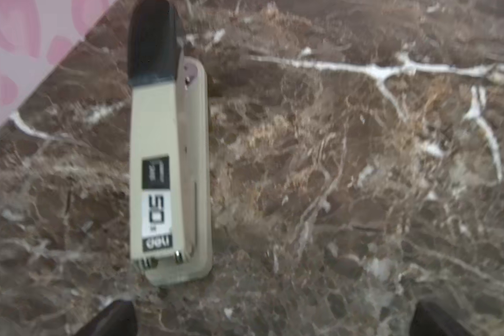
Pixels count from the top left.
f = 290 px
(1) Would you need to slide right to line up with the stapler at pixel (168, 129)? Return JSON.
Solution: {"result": false}
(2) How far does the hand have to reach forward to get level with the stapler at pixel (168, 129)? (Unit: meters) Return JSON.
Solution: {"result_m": 0.070}
